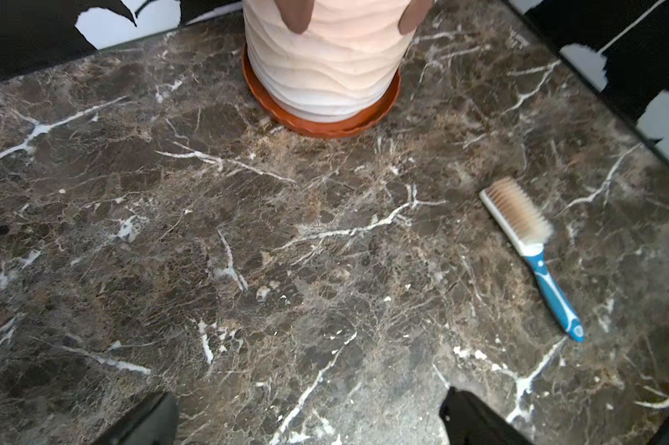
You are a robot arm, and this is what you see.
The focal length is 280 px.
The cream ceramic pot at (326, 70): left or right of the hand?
right
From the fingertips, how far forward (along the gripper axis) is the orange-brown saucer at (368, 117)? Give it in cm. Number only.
33.7
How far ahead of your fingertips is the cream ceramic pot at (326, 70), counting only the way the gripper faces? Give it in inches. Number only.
10.8
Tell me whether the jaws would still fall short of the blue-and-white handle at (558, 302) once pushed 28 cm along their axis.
no
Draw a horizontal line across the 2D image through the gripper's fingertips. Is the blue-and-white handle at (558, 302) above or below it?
above
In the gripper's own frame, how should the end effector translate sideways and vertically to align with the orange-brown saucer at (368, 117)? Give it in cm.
right by 7.7 / up by 5.9
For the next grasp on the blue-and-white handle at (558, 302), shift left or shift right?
right
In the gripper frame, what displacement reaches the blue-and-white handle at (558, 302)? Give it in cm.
right by 28.6 / down by 11.5 / forward by 19.8
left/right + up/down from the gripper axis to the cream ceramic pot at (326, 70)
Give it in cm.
right by 1.8 / up by 10.6
